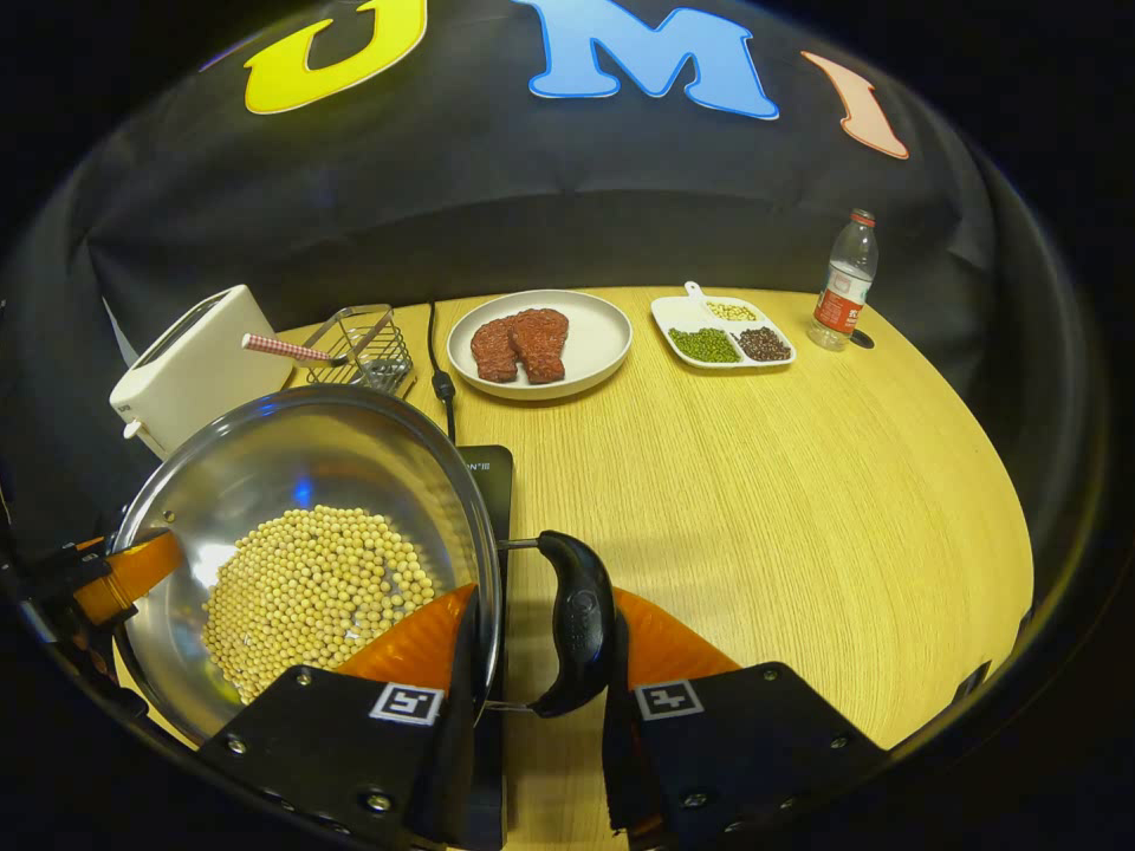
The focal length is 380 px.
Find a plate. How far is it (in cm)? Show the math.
Location: (598, 344)
Opposite edges: (447, 344), (629, 344)
Size in the image = 629 - 447 = 182 px
Actual size ~ 20.3 cm
Distance = focal length * actual size / size in the image = 380 * 20.3 / 182 = 42.4 cm
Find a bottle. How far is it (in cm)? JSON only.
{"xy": [835, 309], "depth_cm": 33.4}
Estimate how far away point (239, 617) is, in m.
0.164
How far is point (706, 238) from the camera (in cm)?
43.6
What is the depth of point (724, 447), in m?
0.302
